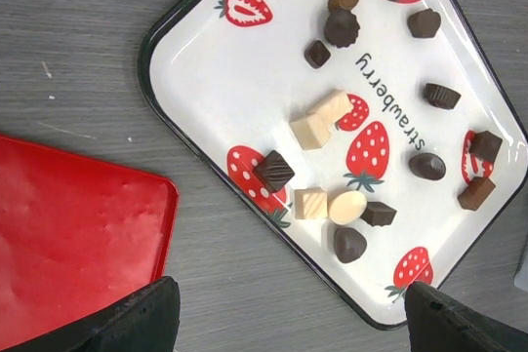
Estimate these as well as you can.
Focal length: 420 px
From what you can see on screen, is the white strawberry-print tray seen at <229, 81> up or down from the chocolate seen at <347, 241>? up
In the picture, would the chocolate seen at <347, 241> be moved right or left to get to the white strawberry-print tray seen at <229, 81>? left
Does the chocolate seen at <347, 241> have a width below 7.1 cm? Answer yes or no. yes
